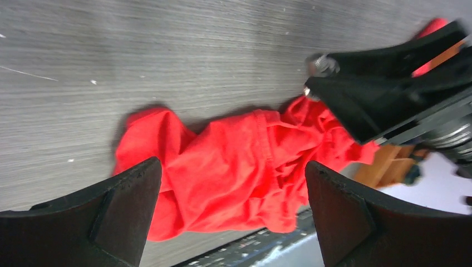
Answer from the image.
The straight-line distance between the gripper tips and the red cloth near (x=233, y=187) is fifteen centimetres.
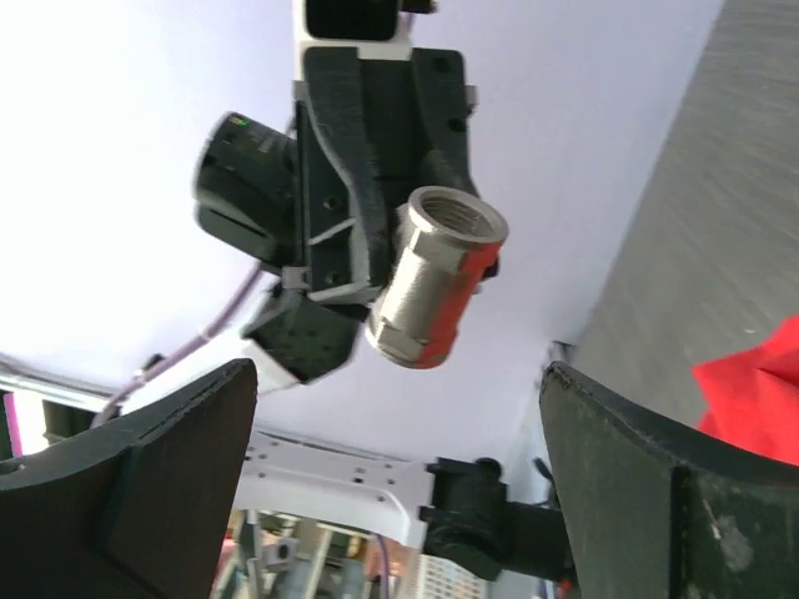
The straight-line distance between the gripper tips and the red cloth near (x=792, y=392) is twenty centimetres.
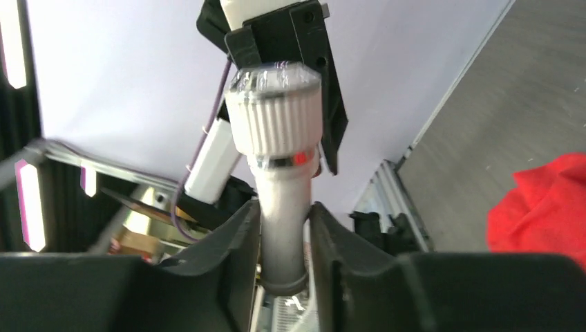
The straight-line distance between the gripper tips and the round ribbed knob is seven centimetres.
